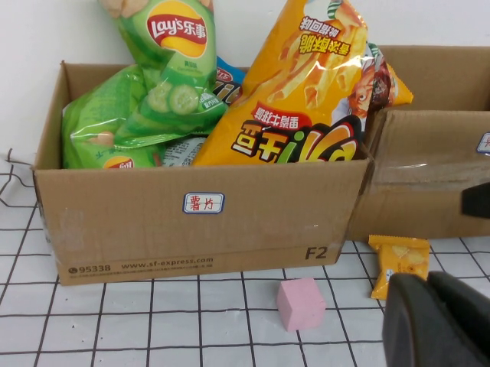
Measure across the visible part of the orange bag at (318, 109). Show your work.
Physical span ≈ 13.5 cm
Opposite edges: (250, 70), (361, 135)
Apparent span = √((361 − 250)² + (135 − 70)²) = 129 px
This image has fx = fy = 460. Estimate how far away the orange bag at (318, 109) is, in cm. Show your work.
Distance from the camera = focal length × physical span / apparent span = 460 × 13.5 / 129 = 48.1 cm
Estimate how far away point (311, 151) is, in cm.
48.1
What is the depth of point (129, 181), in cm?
41.5
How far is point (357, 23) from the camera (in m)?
0.433
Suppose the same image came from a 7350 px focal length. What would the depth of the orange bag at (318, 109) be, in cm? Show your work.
Distance from the camera = focal length × physical span / apparent span = 7350 × 13.5 / 129 = 769.2 cm
